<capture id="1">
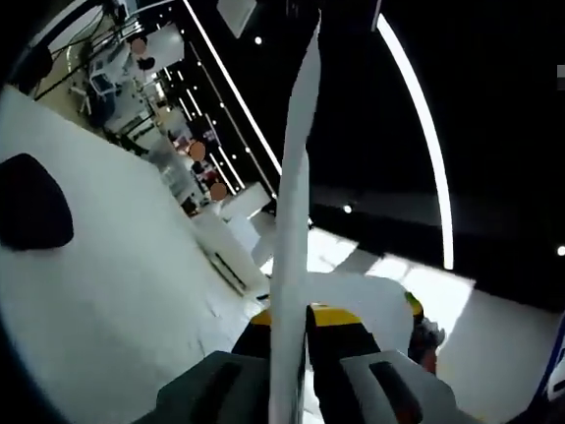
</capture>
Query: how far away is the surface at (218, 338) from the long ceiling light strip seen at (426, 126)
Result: They're about 1.88 m apart.
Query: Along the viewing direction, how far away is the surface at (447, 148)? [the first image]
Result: Maybe 1.53 m.
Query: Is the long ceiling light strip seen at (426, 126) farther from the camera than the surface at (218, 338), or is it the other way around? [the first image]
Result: I'd go with the long ceiling light strip seen at (426, 126).
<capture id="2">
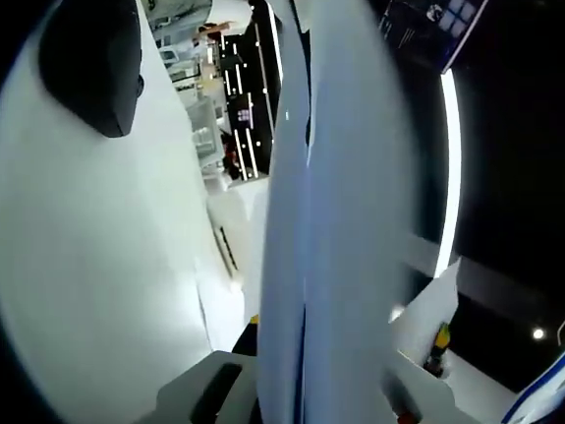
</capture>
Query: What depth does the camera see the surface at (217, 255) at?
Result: Looks like 0.65 m.
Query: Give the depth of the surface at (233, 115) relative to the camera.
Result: 2.91 m, roughly.
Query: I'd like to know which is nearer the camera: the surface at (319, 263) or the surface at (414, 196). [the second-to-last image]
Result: The surface at (414, 196) is closest.
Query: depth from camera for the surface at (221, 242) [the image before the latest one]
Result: It's roughly 0.84 m from the lens.
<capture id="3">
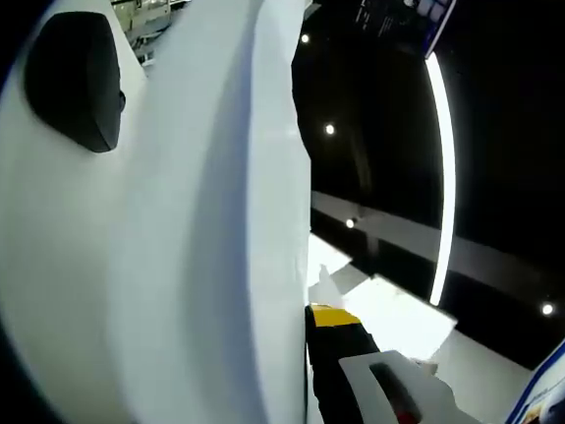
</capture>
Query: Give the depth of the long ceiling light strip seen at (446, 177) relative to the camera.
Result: It's 1.38 m away.
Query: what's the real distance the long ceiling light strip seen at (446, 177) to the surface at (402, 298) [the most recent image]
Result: Straight line: 2.08 m.
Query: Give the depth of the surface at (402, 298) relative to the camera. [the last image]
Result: Depth: 2.59 m.
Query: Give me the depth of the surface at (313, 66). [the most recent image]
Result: Roughly 2.73 m from the viewpoint.
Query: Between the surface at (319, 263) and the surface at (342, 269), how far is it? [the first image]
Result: Somewhere around 0.58 m.
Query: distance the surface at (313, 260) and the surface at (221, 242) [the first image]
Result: Best guess: 3.65 m.
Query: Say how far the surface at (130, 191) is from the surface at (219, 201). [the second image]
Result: Around 0.72 m, point to point.
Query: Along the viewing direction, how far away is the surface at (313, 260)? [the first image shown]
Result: Looks like 4.27 m.
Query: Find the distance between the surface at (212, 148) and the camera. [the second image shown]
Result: It's about 1.04 m away.
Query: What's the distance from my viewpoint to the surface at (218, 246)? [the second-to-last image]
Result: It's about 0.80 m away.
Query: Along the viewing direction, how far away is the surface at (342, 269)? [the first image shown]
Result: 3.58 m or so.
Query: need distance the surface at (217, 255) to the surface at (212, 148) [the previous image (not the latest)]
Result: Roughly 0.64 m.
